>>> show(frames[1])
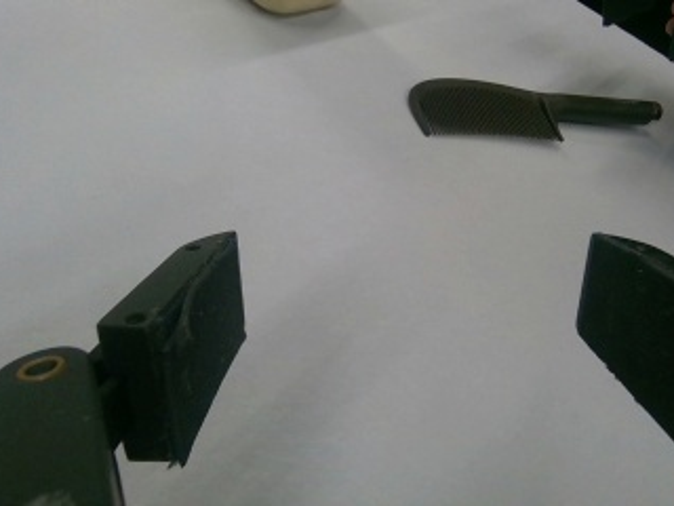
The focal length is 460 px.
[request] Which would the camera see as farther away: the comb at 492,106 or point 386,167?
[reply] The comb at 492,106
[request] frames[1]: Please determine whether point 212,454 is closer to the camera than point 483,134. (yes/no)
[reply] Yes
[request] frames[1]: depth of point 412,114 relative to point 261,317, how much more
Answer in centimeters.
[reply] Approximately 10.5 centimetres
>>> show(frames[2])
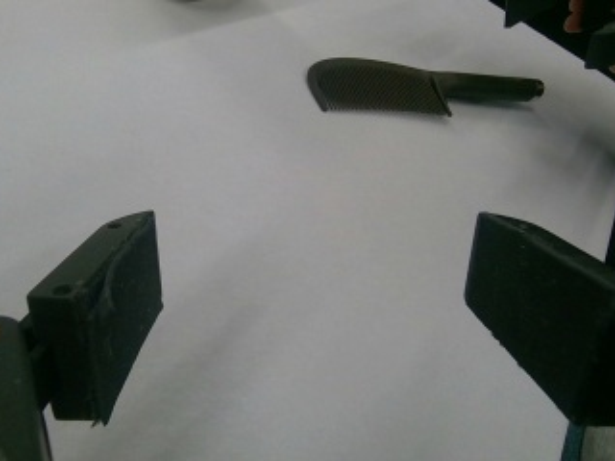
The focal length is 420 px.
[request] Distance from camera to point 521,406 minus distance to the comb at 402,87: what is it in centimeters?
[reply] Approximately -11.3 centimetres
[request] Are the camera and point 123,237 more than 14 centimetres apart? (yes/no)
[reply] No
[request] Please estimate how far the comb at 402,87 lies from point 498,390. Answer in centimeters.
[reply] Approximately 21.0 centimetres
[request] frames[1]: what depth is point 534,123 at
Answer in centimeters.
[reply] Approximately 30.1 centimetres
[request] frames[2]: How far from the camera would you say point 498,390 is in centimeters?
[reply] Approximately 19.5 centimetres
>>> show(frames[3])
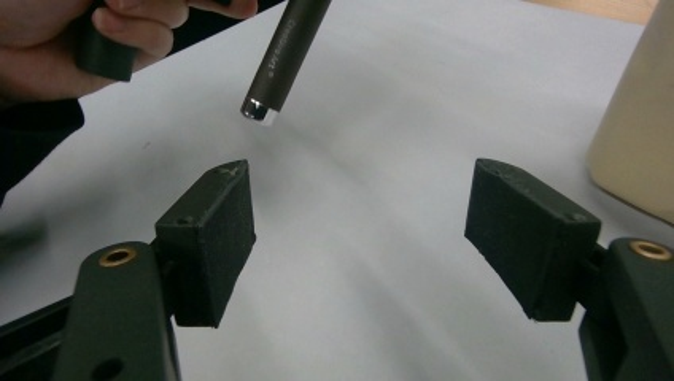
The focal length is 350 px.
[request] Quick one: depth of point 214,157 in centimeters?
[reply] Approximately 26.5 centimetres
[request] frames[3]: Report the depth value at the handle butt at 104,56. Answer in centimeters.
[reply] Approximately 16.9 centimetres
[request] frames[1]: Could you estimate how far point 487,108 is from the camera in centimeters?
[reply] Approximately 29.6 centimetres
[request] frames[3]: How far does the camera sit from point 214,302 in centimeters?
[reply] Approximately 7.6 centimetres
